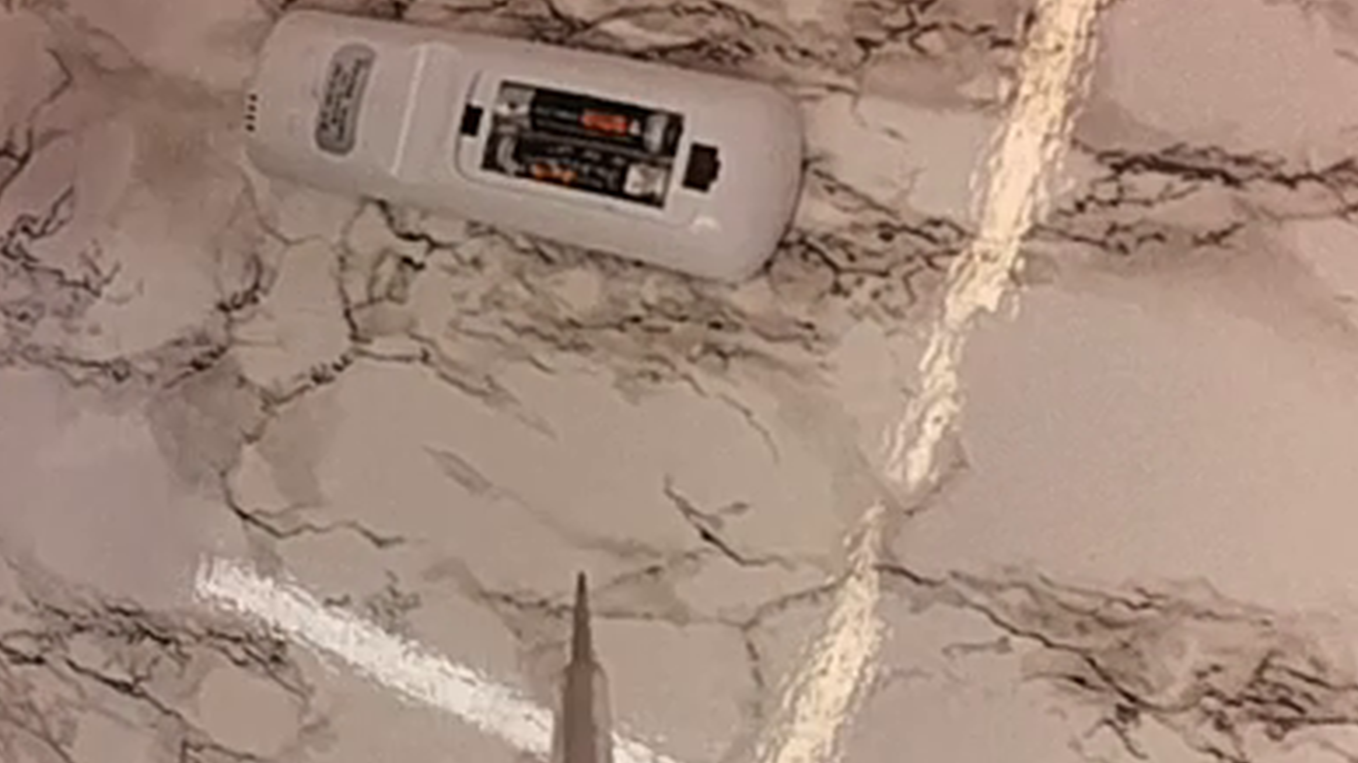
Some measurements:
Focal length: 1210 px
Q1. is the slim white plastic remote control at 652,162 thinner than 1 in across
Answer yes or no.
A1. no

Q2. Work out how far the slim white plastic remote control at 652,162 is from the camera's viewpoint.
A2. 0.260 m

